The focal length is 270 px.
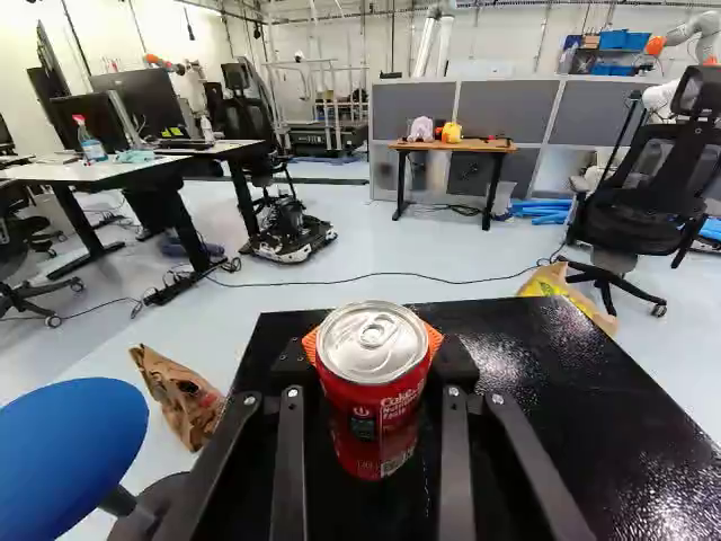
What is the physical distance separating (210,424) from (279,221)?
4.985 feet

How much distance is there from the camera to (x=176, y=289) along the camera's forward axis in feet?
5.735

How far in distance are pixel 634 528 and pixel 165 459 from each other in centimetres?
129.6

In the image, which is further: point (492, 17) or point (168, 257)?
point (492, 17)

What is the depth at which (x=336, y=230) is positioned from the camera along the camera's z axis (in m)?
2.567

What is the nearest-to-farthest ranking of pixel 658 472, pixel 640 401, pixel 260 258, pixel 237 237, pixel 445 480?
1. pixel 445 480
2. pixel 658 472
3. pixel 640 401
4. pixel 260 258
5. pixel 237 237

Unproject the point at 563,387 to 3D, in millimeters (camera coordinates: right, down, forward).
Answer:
(208, 114, 290)

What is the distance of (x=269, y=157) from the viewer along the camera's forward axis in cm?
241.1

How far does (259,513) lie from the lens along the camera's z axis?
20.2 cm

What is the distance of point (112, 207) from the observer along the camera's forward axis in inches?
124.74

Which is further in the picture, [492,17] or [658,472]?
[492,17]

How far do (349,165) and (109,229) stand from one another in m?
3.433

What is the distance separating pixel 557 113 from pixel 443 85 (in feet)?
3.469

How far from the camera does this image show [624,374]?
30.0 centimetres

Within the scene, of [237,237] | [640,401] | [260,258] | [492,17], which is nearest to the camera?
[640,401]

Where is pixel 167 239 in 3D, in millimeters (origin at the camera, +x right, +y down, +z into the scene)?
(-1759, -368, 2286)

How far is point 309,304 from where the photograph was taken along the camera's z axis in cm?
166.0

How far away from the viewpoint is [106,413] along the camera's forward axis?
0.483m

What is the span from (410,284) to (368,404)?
68.11 inches

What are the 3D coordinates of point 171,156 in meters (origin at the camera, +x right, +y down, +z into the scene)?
(-1.135, -0.715, 1.501)

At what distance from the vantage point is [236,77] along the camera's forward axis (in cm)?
185.9

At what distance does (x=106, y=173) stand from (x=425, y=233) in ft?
7.091

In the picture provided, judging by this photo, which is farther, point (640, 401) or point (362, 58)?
point (362, 58)
